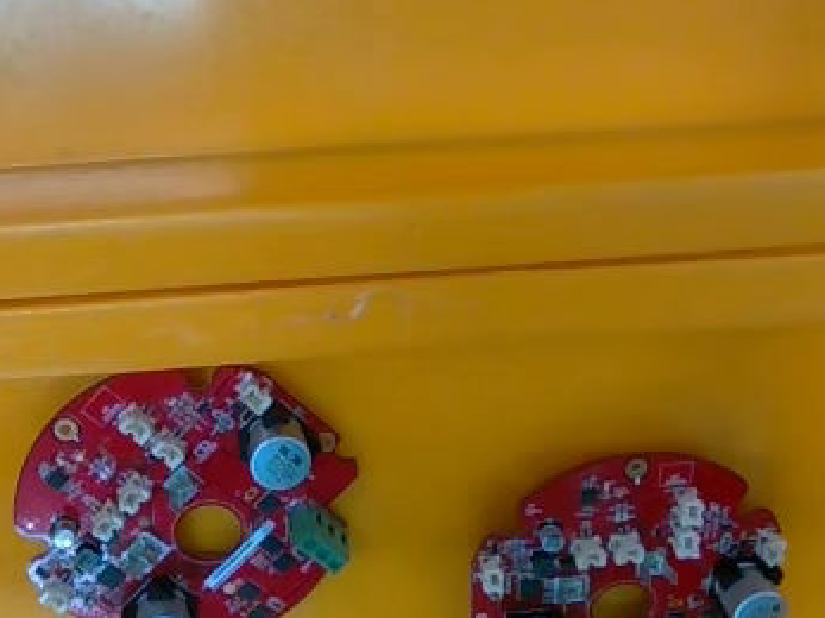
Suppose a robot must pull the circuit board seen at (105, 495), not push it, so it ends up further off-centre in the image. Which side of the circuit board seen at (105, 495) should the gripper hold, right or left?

left

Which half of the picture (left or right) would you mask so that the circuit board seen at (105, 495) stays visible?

right

